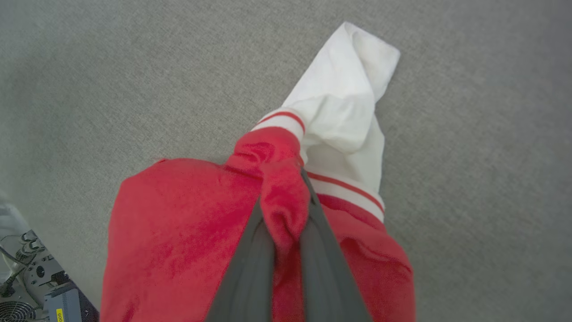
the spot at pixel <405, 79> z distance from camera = 146mm
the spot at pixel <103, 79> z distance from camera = 180mm
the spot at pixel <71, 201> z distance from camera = 186mm
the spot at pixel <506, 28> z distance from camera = 144mm
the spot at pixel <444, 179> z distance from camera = 136mm
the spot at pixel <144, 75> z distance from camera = 173mm
